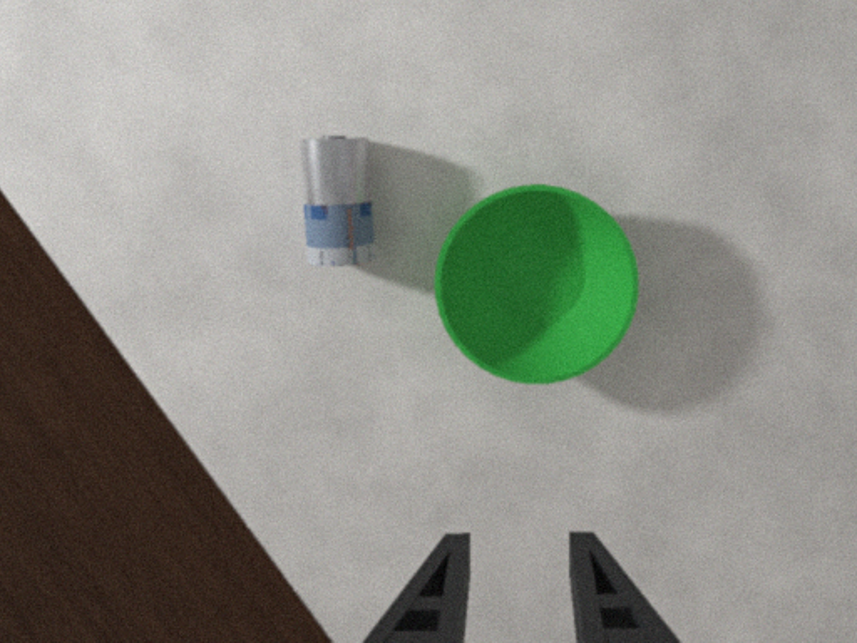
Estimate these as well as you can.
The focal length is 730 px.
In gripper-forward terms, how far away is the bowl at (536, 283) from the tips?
Around 26.1 centimeters
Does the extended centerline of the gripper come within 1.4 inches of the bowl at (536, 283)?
Yes
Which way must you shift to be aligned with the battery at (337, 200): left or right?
Left
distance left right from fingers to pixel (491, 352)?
1.3 centimeters to the left
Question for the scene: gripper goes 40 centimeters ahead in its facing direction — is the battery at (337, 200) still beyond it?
No
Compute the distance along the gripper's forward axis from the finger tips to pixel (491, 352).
Around 24.3 centimeters
